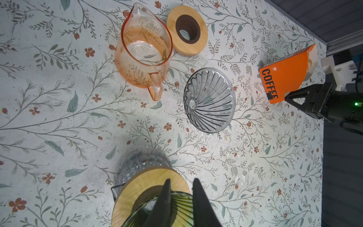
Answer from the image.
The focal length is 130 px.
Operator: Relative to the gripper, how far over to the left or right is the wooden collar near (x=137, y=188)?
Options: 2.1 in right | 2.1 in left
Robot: 2.1 in left
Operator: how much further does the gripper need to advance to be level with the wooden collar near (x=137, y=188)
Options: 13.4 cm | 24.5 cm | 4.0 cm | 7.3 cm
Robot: 4.0 cm
